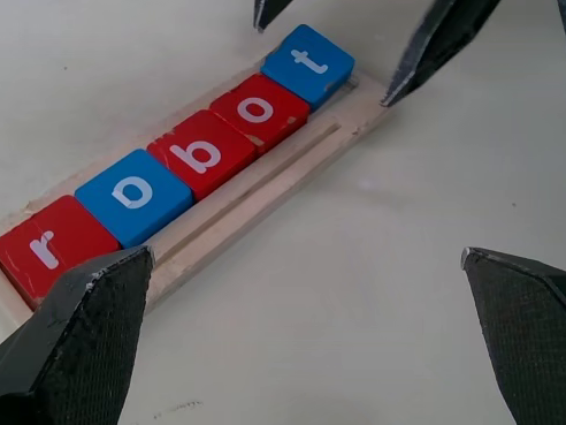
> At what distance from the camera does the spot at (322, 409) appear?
Looking through the camera, the spot at (322, 409) is about 5.2 inches away.
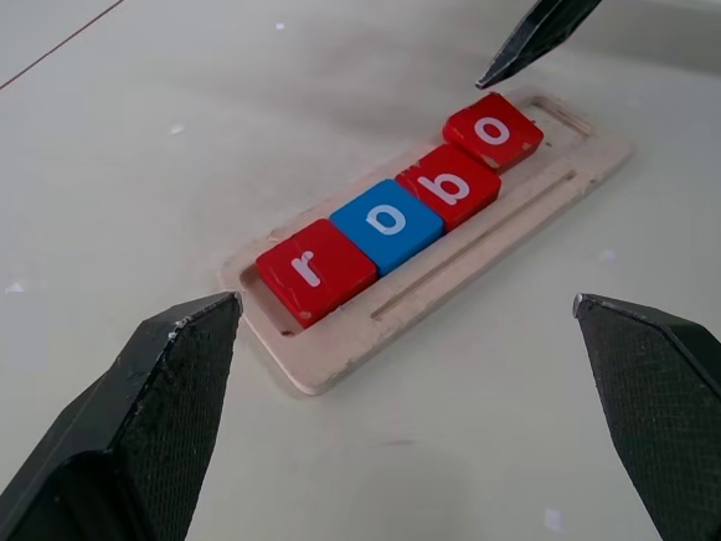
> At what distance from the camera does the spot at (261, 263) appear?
Looking through the camera, the spot at (261, 263) is about 6.5 inches away.
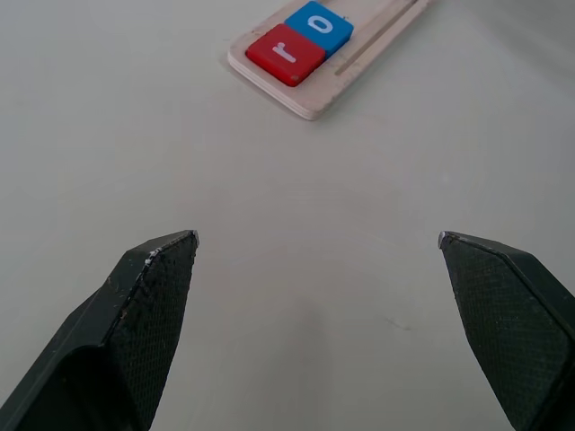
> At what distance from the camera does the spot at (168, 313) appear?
Looking through the camera, the spot at (168, 313) is about 3.1 inches away.
